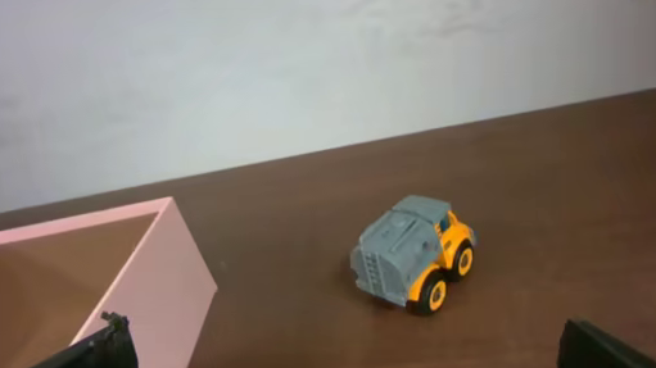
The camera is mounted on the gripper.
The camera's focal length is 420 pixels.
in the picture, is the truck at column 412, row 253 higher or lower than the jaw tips The truck at column 412, row 253 is higher in the picture.
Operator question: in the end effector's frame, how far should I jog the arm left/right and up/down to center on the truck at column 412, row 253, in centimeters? It's 5.1 cm right and 8.4 cm down.
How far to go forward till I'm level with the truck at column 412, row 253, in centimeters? 17.0 cm ahead.
